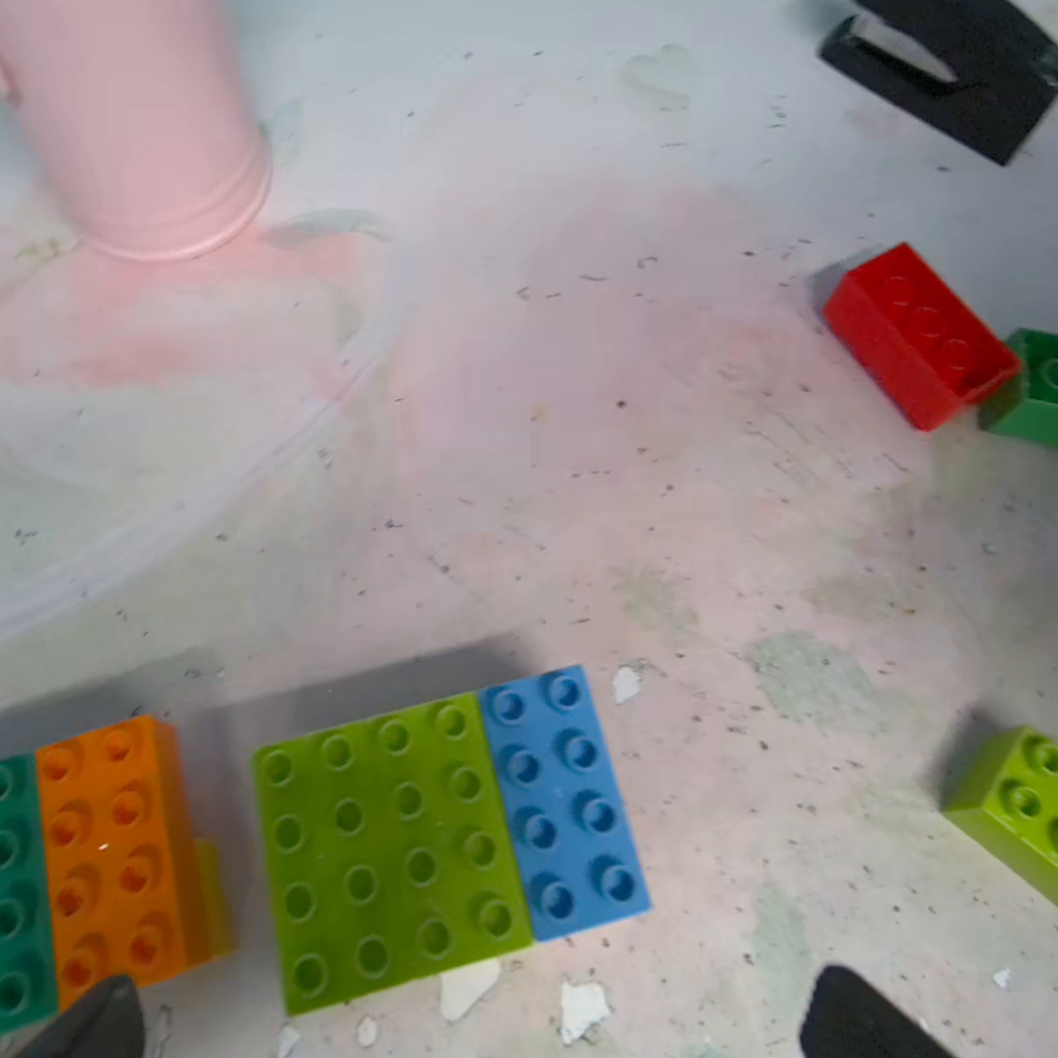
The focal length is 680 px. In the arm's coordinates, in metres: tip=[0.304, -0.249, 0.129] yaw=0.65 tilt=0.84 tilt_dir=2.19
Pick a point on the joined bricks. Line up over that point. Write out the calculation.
Joined bricks: pixel (399, 837)
Going straight down, the gripper lands at: (463, 933)
Error right in the image ≈ -0.017 m
Error up in the image ≈ 0.022 m
Image right, in the arm's axes = (cos(yaw), sin(yaw)) = (cos(0.65), sin(0.65)) = (0.796, 0.605)
Image up, in the arm's axes = (-sin(yaw), cos(yaw)) = (-0.605, 0.796)
Move = error right * image right + error up * image up = -0.017 * (0.796, 0.605) + 0.022 * (-0.605, 0.796) = (-0.027, 0.007) m
New position = tip + move = (0.304, -0.249) + (-0.027, 0.007) = (0.277, -0.242) m
Distance to move = sqrt((-0.027)^2 + 0.007^2) = 0.028 m
Lined up already (within 0.02 m)? 0.028 >= 0.02, so no
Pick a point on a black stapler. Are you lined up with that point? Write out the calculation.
Black stapler: pixel (953, 48)
Going straight down, the gripper lands at: (463, 933)
Error right in the image ≈ 0.206 m
Error up in the image ≈ 0.318 m
Image right, in the arm's axes = (cos(yaw), sin(yaw)) = (cos(0.65), sin(0.65)) = (0.796, 0.605)
Image up, in the arm's axes = (-sin(yaw), cos(yaw)) = (-0.605, 0.796)
Move = error right * image right + error up * image up = 0.206 * (0.796, 0.605) + 0.318 * (-0.605, 0.796) = (-0.028, 0.378) m
New position = tip + move = (0.304, -0.249) + (-0.028, 0.378) = (0.276, 0.129) m
Distance to move = sqrt((-0.028)^2 + 0.378^2) = 0.379 m
Lined up (within 0.02 m)? 0.379 >= 0.02, so no
